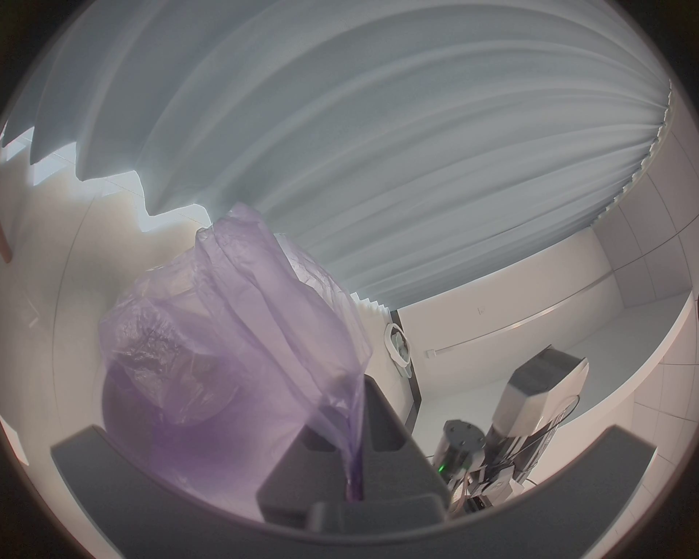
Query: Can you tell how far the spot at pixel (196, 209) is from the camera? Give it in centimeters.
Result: 43.2
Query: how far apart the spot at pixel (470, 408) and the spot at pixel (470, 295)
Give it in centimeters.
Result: 109.1
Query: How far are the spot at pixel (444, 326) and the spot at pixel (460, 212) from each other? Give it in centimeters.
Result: 147.0
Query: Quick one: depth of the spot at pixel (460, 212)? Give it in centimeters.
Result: 67.8
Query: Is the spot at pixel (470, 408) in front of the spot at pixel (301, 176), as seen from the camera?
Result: No
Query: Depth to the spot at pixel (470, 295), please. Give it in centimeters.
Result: 174.6
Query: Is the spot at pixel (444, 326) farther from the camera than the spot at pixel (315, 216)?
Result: Yes
